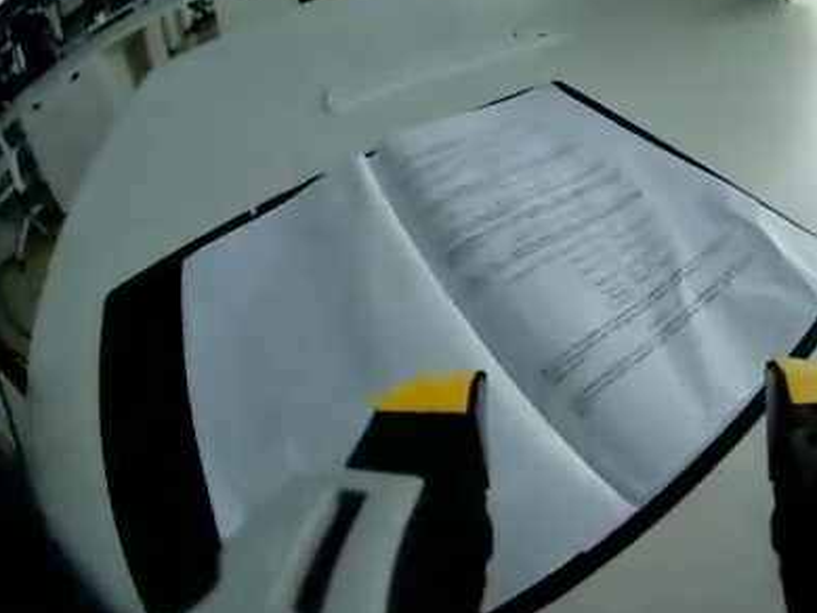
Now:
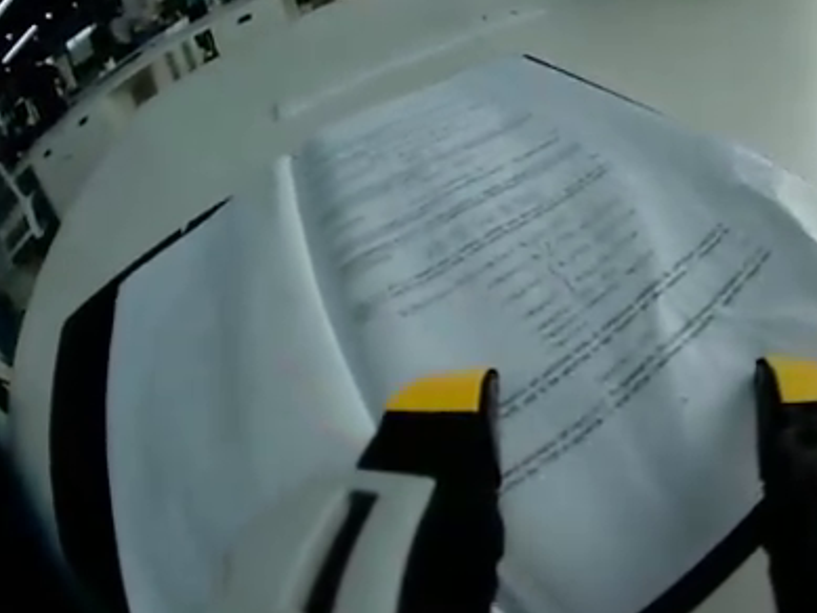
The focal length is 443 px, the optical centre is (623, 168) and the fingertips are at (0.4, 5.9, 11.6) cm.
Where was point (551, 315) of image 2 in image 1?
[611, 287]
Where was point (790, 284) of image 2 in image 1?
[764, 275]
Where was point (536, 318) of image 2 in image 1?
[600, 287]
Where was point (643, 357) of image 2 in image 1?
[675, 316]
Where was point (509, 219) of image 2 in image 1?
[575, 221]
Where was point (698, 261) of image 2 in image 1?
[706, 259]
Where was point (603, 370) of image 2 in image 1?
[648, 322]
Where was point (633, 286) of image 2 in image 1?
[665, 272]
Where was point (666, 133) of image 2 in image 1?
[682, 167]
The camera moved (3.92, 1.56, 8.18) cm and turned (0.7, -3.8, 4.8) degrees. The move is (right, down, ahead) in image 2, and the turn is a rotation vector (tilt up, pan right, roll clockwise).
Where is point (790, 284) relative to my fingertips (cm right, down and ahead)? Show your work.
Same point in image 1: (764, 275)
Lens distortion: small
With the camera's turn undone = (764, 275) rotated by (-0.7, 3.8, -4.8) degrees = (807, 270)
Disparity in x = 807 − 790 = 17 px
Pixels from centre = 807 − 623 = 184 px
Depth = (focal length × move right − pixels from centre × move ahead) ÷ disparity = (443 × 3.92 − 184 × 8.18) ÷ 17 = (1736.56 − 1505.12) ÷ 17 = 231.44 ÷ 17 = 13.6 cm
Right of the camera ≈ 5.5 cm
Down from the camera ≈ 3.8 cm
From the fingertips = (right, down, depth) − fingertips = (5.5, 3.8, 13.6) − (0.4, 5.9, 11.6) = (5.1, -2.1, 2.0) cm
Between the fingers? no
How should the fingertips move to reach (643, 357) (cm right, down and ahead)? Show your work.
Same point in image 1: (675, 316)
Lens distortion: small
With the camera's turn undone = (675, 316) rotated by (-0.7, 3.8, -4.8) degrees = (718, 318)
Disparity in x = 718 − 643 = 75 px
Pixels from centre = 718 − 623 = 95 px
Depth = (focal length × move right − pixels from centre × move ahead) ÷ disparity = (443 × 3.92 − 95 × 8.18) ÷ 75 = (1736.56 − 777.1) ÷ 75 = 959.46 ÷ 75 = 12.8 cm
Right of the camera ≈ 0.6 cm
Down from the camera ≈ 5.9 cm
From the fingertips = (right, down, depth) − fingertips = (0.6, 5.9, 12.8) − (0.4, 5.9, 11.6) = (0.2, 0.0, 1.2) cm
Between the fingers? maybe
